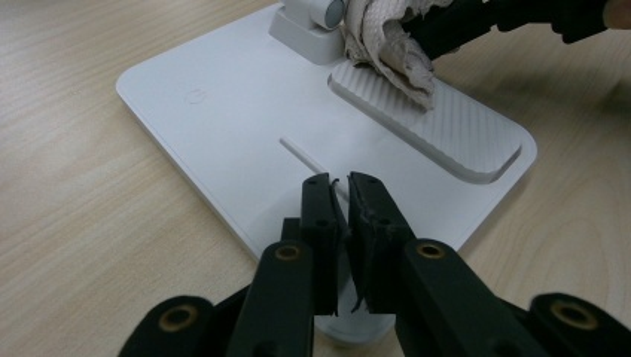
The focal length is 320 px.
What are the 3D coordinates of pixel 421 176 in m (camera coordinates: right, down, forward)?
(0.042, -0.001, 0.127)

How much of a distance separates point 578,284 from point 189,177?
15.2 centimetres

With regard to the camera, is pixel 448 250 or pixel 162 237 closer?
pixel 448 250

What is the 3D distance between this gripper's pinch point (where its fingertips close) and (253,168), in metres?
0.039

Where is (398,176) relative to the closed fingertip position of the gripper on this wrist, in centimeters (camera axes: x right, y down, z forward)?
(2.3, -0.9, 1.4)

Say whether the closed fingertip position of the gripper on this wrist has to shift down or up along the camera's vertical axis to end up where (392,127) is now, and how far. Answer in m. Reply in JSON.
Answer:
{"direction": "up", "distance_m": 0.030}

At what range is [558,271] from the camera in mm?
121

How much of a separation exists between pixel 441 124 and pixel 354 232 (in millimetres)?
76

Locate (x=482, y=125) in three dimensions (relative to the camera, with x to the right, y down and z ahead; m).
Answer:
(0.072, -0.023, 0.138)

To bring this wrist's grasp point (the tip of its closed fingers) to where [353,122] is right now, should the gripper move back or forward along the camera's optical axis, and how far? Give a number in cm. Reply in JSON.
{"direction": "forward", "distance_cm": 3.0}

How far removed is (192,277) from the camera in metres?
0.115

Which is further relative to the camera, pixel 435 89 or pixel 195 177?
pixel 435 89

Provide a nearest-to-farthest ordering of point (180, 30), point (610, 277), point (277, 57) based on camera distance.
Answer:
point (610, 277)
point (277, 57)
point (180, 30)

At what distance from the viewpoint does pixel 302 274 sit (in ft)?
0.200

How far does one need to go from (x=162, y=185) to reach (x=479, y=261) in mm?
132

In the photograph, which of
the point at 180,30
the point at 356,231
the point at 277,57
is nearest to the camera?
the point at 356,231

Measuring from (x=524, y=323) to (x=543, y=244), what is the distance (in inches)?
3.53

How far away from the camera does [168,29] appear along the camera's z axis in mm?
213

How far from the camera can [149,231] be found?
0.410ft

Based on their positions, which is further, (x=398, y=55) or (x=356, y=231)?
(x=398, y=55)

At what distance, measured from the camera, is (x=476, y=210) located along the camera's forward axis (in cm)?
11.9

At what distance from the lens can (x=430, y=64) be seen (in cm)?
14.8

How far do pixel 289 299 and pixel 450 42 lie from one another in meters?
0.148

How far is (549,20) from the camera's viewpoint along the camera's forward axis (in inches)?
5.32

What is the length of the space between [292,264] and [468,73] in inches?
7.20

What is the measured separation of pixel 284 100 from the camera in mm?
151

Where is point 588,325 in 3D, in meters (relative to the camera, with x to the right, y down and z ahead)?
(0.044, 0.023, 0.052)
